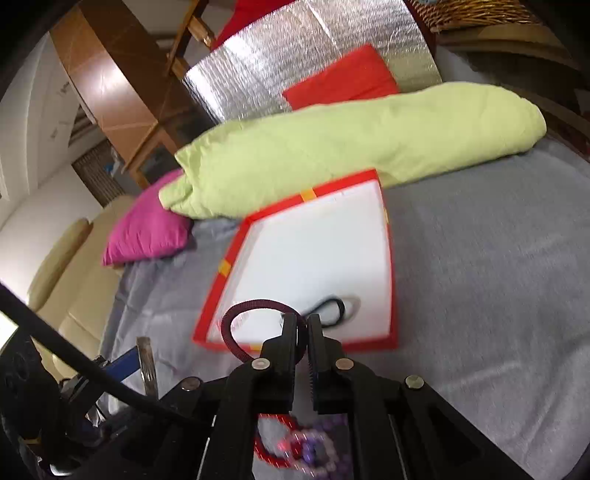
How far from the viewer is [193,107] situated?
0.833m

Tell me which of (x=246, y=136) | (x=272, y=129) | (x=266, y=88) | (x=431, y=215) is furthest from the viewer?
(x=266, y=88)

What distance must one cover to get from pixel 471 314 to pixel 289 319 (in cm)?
15.6

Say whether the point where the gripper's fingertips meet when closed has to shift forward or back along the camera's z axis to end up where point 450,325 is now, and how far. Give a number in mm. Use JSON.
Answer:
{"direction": "forward", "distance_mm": 26}

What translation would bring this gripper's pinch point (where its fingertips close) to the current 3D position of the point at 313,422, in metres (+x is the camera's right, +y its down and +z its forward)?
(0.012, 0.104, 0.030)

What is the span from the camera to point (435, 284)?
18.8 cm

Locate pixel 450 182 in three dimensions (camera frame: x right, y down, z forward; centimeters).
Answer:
(21.8, -11.2, 26.0)

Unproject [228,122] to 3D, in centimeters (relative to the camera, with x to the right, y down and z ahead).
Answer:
(-19.7, -38.3, 52.7)

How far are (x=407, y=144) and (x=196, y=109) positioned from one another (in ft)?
3.410

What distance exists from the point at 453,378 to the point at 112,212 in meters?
1.315

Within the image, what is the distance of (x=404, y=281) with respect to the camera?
209mm

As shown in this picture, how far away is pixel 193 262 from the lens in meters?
0.548

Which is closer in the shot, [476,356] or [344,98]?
[476,356]

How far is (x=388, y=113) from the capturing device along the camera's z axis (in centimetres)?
28.0

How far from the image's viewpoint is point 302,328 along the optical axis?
0.127 m

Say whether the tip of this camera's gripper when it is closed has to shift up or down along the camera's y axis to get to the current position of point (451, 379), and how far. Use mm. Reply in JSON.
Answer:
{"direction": "down", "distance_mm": 55}

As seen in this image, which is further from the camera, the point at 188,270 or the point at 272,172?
the point at 188,270

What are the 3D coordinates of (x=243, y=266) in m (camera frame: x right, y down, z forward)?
(-0.096, 0.011, 0.382)

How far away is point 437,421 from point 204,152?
2.025 feet

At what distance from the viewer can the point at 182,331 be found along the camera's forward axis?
1.165ft

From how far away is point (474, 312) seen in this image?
0.148 meters

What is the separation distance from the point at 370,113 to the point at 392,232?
20.3cm

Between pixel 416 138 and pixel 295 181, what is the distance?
0.699 feet

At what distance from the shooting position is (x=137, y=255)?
59.6 centimetres

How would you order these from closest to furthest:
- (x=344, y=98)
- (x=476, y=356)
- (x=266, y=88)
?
1. (x=476, y=356)
2. (x=344, y=98)
3. (x=266, y=88)

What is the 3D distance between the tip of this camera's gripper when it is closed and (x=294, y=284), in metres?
0.154

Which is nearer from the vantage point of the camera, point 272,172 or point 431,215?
point 431,215
